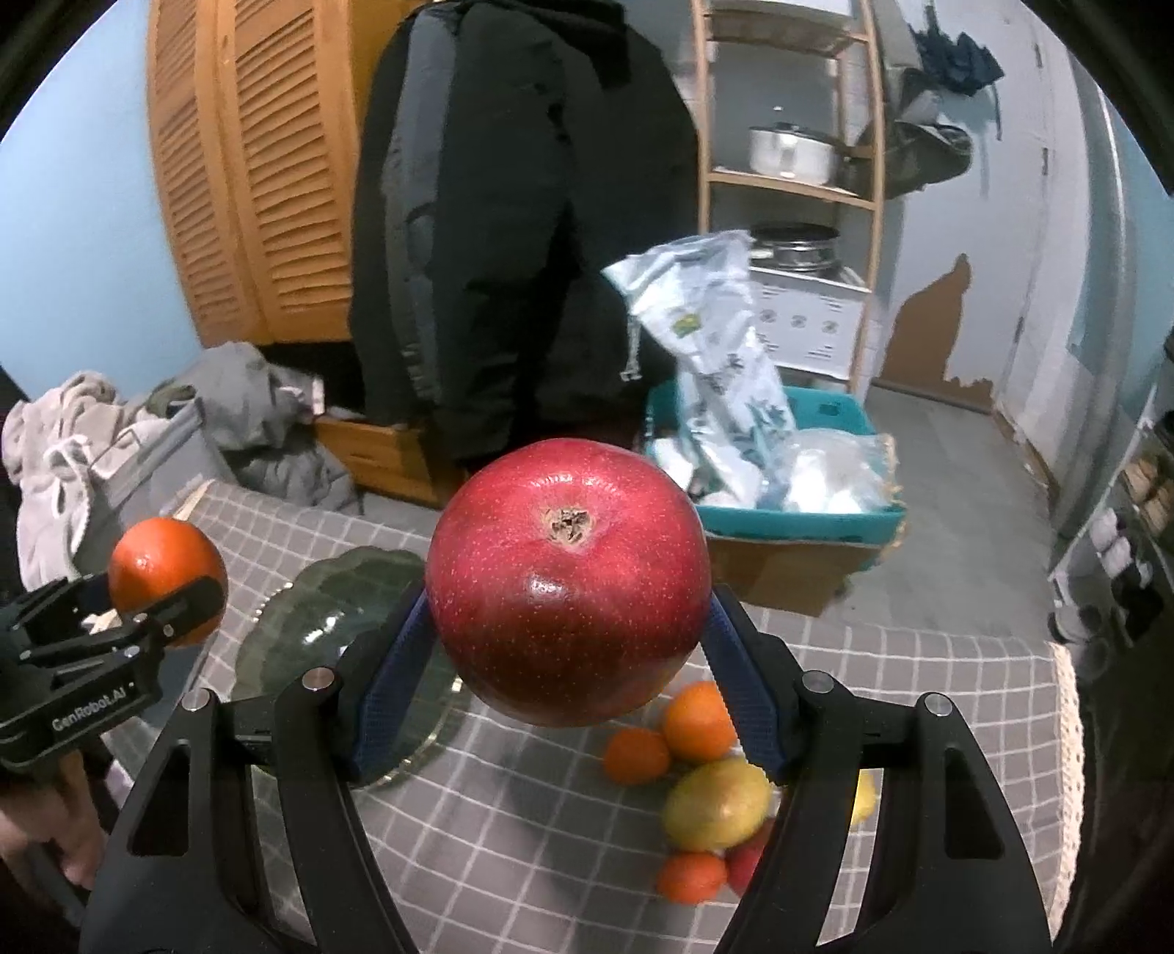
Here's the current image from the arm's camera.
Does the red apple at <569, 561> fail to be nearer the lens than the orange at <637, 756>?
no
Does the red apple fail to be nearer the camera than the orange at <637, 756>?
no
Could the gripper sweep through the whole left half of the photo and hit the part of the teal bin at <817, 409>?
no
